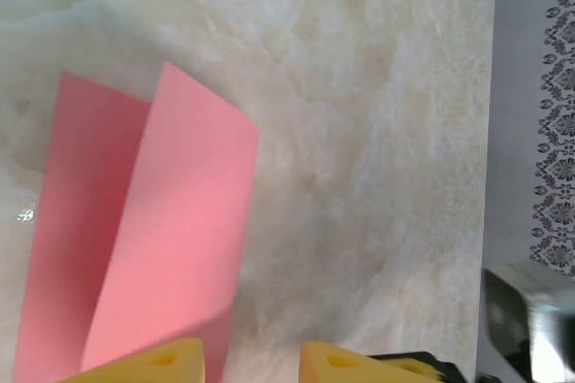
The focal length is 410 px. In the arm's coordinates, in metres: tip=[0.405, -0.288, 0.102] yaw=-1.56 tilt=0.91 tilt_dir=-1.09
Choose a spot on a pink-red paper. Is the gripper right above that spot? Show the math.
Pink-red paper: pixel (115, 166)
Spot straight below the gripper: (80, 288)
Error right in the picture ≈ 0.014 m
Error up in the picture ≈ 0.046 m
Picture right, in the arm's axes = (cos(yaw), sin(yaw)) = (cos(-1.56), sin(-1.56)) = (0.011, -1.000)
Picture up, in the arm's axes = (-sin(yaw), cos(yaw)) = (1.000, 0.011)
Move = error right × picture right + error up × picture up = 0.014 × (0.011, -1.000) + 0.046 × (1.000, 0.011) = (0.046, -0.013) m
New position = tip + move = (0.405, -0.288) + (0.046, -0.013) = (0.451, -0.301) m
Length of the move = √(0.046² + (-0.013)²) = 0.048 m
Lined up (within 0.02 m)? 0.048 ≥ 0.02, so no
